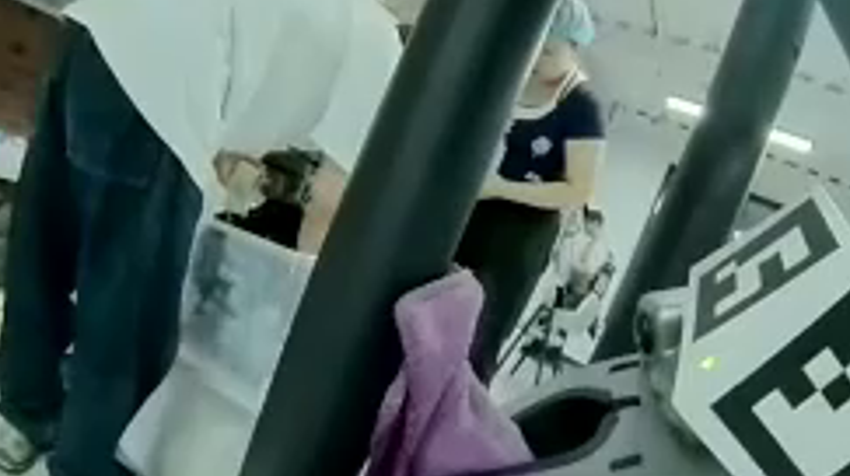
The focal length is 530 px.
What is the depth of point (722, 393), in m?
0.123
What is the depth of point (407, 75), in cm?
19.1
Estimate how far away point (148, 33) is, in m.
0.614
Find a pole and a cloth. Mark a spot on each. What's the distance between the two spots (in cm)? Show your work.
Pole: at (463, 71), depth ≈ 18.5 cm
Cloth: at (435, 400), depth ≈ 19.4 cm
Offset across the image ≈ 12.2 cm
Depth offset = 19.4 − 18.5 = 0.9 cm
Total distance = √(offset across the image² + depth offset²) = √(12.2² + 0.9²) = 12.2 cm
